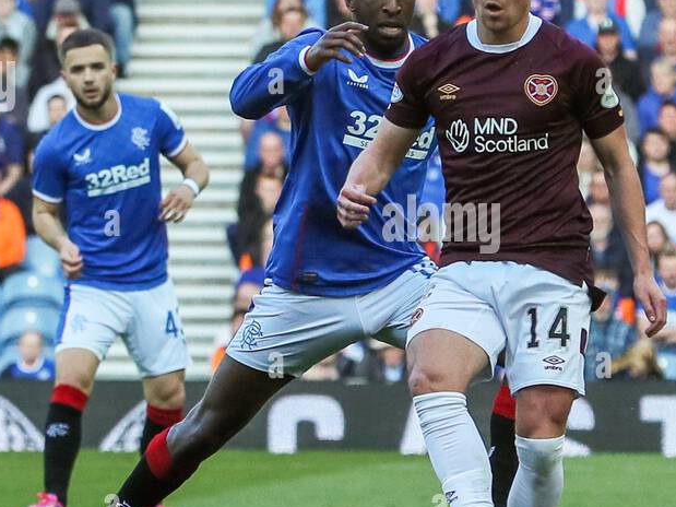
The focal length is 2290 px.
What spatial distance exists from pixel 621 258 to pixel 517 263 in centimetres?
1062

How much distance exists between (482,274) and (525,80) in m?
0.68

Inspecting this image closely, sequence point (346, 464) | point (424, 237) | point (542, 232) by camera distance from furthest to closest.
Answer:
point (346, 464)
point (424, 237)
point (542, 232)

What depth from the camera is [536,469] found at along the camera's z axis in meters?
7.81

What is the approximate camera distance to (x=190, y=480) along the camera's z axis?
49.9 feet

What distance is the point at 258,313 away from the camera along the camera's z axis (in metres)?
8.69

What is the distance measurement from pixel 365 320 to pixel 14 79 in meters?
12.0

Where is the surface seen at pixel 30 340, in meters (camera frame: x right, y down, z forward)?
(-2.44, 0.69, 18.26)

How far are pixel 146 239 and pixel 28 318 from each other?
6791mm

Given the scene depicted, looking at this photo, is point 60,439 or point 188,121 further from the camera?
point 188,121

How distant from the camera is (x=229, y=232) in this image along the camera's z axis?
19360mm

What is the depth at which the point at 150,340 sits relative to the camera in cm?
1223

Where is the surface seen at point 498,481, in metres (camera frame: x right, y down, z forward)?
(0.62, 0.88, 8.81)

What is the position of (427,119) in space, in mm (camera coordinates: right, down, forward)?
(313, -467, 7991)

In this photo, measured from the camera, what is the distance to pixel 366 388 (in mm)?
17686

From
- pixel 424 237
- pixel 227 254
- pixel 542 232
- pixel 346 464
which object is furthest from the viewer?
pixel 227 254

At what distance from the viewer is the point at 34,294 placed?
19.1 metres

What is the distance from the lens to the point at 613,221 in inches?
729

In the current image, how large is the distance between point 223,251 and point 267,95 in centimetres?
1235

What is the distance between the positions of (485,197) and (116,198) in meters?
4.58

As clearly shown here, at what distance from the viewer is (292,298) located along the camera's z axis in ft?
28.5

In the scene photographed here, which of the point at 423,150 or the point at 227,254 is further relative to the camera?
the point at 227,254

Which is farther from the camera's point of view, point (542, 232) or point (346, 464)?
point (346, 464)
